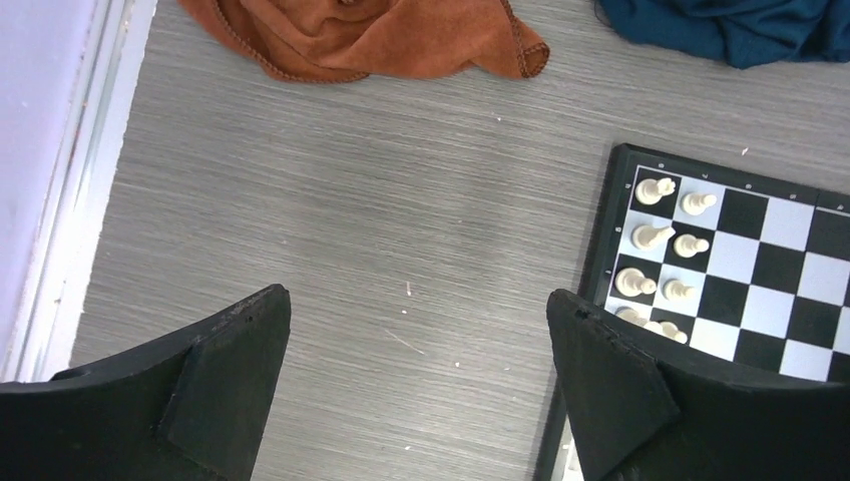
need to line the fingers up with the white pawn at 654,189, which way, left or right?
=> I'd say right.
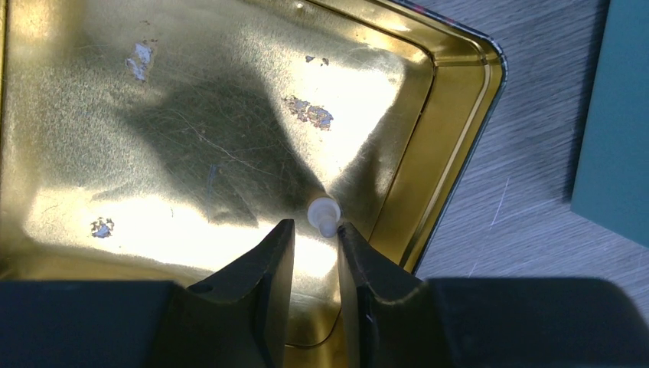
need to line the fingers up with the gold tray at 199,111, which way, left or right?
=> I'd say left.
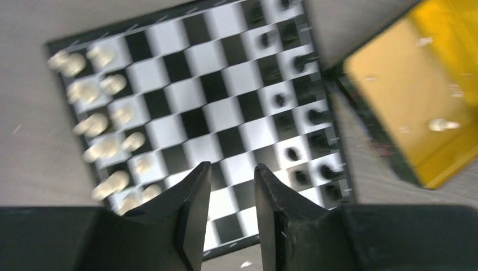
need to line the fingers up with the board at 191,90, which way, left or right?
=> I'd say left.
